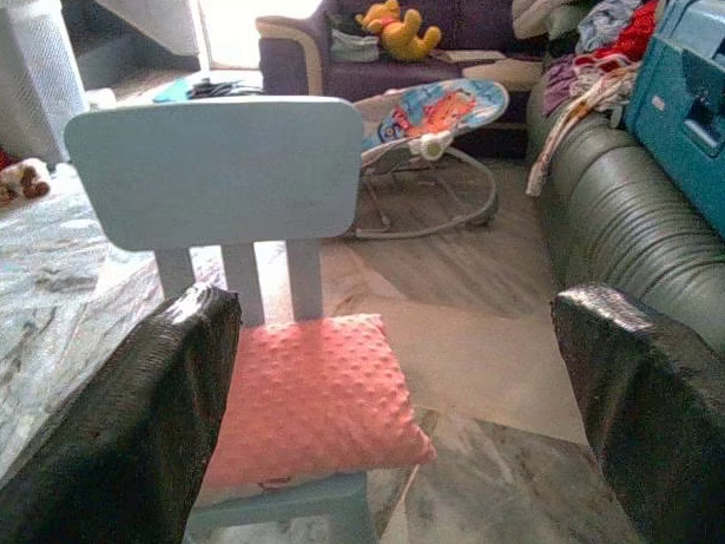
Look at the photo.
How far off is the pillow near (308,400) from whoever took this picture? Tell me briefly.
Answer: Roughly 0.550 metres from the viewpoint.
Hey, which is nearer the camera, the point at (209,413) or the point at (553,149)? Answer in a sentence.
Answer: That's the point at (209,413).
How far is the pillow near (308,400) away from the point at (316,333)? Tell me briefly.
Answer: Straight line: 0.112 metres.
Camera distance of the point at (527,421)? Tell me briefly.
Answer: Maybe 0.934 metres.
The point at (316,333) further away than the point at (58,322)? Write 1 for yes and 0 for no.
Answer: 0
